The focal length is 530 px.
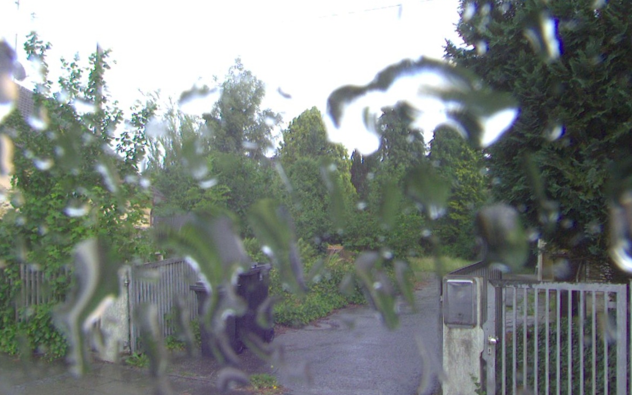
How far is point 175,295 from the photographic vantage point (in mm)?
6940

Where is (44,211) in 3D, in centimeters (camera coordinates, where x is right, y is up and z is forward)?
(-358, -18, 683)

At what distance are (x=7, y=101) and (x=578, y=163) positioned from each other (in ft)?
21.3

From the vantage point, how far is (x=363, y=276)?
37.1ft

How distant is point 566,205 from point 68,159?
21.0ft

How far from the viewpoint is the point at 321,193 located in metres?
22.5

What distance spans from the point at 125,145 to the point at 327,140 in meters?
25.1

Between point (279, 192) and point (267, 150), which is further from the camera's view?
point (267, 150)

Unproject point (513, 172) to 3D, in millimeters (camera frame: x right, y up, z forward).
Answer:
(1643, 195, 4588)

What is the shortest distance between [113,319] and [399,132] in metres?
36.6

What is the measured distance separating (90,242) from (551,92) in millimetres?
5262

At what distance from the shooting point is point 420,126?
4122 centimetres

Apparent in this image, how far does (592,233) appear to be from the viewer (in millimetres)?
4139

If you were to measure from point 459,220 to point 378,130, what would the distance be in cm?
897

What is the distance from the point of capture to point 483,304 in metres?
4.26

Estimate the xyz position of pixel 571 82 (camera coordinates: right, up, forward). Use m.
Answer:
(1.84, 0.79, 4.04)

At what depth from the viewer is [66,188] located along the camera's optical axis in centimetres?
689

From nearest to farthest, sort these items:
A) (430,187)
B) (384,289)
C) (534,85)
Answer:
(534,85)
(384,289)
(430,187)

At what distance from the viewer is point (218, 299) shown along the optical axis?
20.3ft

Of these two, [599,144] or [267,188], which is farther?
[267,188]

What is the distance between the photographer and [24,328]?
6.44 metres

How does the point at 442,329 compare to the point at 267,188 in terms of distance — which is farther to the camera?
the point at 267,188

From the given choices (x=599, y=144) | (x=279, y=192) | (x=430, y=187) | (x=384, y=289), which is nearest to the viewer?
(x=599, y=144)
